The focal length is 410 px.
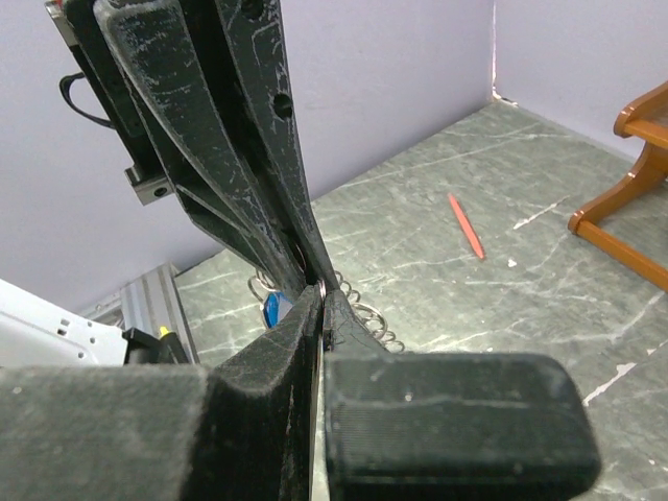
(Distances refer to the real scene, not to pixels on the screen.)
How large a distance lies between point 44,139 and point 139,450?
0.649 m

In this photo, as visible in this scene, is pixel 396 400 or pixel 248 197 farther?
pixel 248 197

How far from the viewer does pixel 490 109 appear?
0.811m

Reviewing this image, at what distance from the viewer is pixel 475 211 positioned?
63.8 centimetres

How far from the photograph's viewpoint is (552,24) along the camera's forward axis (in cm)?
65.5

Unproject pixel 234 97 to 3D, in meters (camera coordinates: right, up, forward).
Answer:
(-0.039, 0.054, 0.148)

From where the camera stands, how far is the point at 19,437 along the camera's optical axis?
0.030 meters

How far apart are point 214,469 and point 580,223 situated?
60.9cm

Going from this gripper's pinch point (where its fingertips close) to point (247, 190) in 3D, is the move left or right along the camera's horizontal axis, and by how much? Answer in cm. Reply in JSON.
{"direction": "left", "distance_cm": 3.1}

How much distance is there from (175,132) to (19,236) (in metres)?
0.616

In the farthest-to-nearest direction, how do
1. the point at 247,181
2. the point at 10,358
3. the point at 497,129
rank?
the point at 497,129 → the point at 10,358 → the point at 247,181

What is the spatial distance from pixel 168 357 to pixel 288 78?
1.370 feet

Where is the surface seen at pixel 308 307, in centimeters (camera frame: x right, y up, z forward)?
(-1.0, -1.8, 12.1)

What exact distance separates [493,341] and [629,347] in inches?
5.63

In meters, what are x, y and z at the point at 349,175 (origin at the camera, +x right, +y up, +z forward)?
(0.014, 0.140, 0.803)

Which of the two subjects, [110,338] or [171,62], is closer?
[171,62]

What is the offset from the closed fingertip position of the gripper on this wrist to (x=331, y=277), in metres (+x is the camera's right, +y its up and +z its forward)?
(-0.001, 0.005, 0.017)

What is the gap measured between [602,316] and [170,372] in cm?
55.3

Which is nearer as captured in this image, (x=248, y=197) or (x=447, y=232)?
(x=248, y=197)

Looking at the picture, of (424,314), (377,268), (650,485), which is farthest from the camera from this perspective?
(377,268)

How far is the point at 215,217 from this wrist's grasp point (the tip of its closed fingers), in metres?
0.071

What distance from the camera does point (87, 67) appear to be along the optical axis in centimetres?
13.8

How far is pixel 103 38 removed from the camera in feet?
0.416

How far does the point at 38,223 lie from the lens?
23.25 inches

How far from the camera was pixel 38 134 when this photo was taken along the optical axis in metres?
0.527

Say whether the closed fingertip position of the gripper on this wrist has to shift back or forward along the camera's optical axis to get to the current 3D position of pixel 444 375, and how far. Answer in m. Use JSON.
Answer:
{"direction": "back", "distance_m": 0.116}

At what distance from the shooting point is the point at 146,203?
0.616 ft
